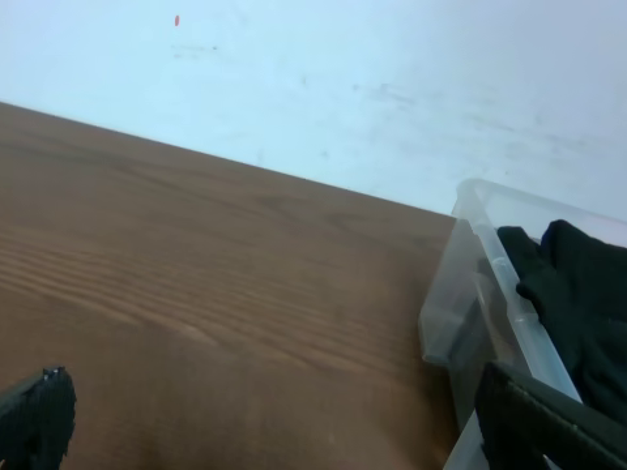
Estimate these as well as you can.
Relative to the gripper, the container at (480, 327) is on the right.
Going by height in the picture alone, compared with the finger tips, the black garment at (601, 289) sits higher.
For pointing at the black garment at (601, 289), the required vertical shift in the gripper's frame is down.
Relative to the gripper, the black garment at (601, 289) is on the right.
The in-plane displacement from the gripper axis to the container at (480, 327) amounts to 13.6 centimetres to the right and 9.9 centimetres down.
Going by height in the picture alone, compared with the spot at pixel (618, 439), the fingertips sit higher.
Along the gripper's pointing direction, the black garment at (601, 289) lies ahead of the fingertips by 14.3 centimetres.
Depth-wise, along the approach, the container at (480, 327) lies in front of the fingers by 14.6 centimetres.
